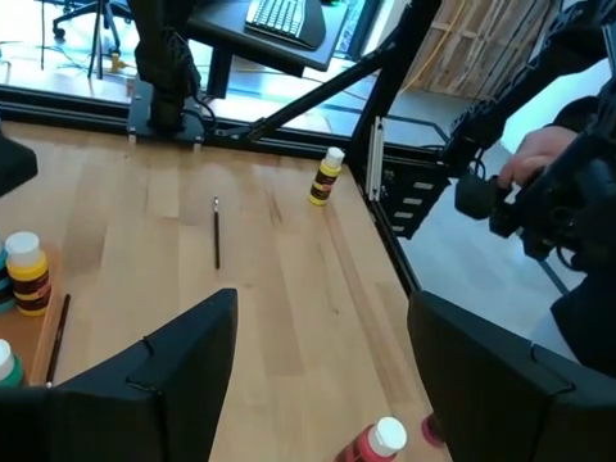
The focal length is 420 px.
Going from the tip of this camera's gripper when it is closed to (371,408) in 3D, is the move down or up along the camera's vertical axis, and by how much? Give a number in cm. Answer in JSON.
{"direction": "down", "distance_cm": 18.2}

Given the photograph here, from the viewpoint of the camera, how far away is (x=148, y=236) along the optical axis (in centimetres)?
54.5

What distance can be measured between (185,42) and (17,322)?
0.45 metres

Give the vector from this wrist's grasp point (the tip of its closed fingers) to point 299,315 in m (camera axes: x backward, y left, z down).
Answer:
(-0.425, 0.015, 0.088)

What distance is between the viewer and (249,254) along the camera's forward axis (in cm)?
58.1

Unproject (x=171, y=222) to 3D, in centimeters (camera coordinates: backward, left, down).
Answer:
(-57.7, 19.4, -1.2)

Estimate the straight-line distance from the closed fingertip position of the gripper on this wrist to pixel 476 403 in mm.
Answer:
44

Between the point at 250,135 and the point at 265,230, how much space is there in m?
0.21

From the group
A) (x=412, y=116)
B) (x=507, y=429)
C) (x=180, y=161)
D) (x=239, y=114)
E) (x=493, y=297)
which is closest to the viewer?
(x=507, y=429)

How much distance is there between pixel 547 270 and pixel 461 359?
2.64m

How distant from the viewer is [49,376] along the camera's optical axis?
38.4cm

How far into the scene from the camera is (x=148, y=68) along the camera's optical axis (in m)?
0.60

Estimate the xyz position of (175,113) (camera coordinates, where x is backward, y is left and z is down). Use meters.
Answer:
(-0.678, 0.221, -0.195)

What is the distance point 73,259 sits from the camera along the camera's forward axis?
48.4cm

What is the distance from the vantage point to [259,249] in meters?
0.60

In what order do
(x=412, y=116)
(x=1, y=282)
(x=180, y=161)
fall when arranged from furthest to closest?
(x=412, y=116) > (x=180, y=161) > (x=1, y=282)

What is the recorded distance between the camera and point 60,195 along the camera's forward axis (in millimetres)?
547

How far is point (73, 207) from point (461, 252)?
2.02 metres

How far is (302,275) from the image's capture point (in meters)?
0.59

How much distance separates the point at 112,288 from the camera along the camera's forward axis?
47.4 centimetres

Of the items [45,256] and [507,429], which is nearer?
[507,429]

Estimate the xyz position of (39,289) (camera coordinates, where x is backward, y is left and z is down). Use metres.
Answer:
(-0.391, 0.266, 0.058)

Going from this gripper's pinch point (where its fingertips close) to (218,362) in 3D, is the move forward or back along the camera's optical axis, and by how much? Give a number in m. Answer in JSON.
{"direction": "back", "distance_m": 0.024}

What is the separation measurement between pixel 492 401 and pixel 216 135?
0.71 meters

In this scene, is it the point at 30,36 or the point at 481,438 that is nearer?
the point at 481,438

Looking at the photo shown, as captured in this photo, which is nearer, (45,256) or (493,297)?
(45,256)

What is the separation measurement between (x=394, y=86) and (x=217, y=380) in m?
0.72
